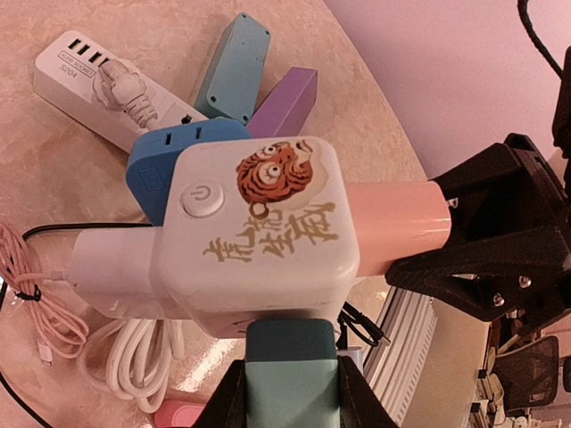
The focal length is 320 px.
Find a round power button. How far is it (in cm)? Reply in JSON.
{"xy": [202, 196], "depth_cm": 8.9}
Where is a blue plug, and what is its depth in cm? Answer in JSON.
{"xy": [155, 152], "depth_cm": 11.2}
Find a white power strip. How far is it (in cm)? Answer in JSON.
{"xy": [66, 67], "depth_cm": 16.8}
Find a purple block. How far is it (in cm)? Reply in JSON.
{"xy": [282, 113], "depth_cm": 28.4}
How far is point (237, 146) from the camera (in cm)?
10.2
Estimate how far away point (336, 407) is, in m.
0.076
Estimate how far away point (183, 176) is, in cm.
9.7
